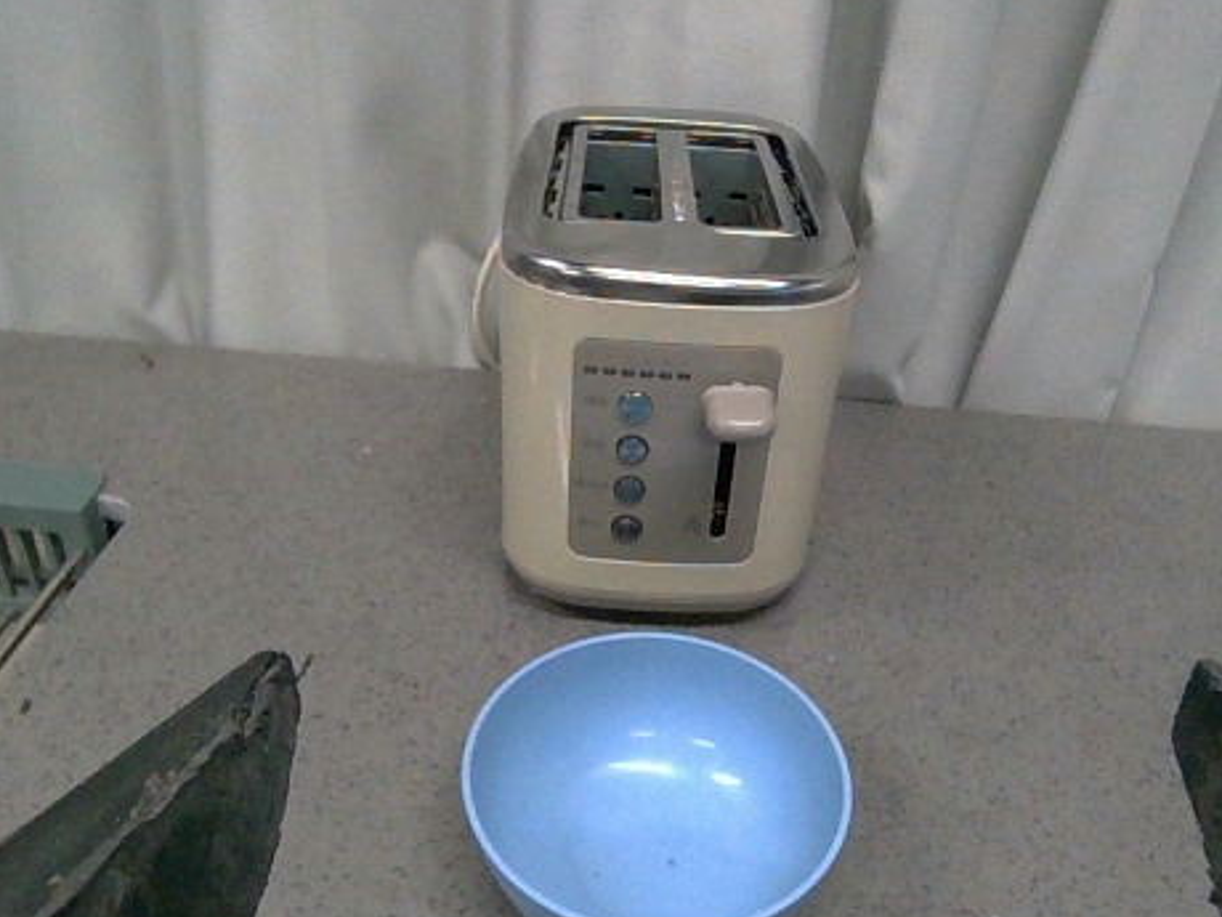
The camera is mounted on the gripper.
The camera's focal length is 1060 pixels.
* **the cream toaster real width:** 15 cm
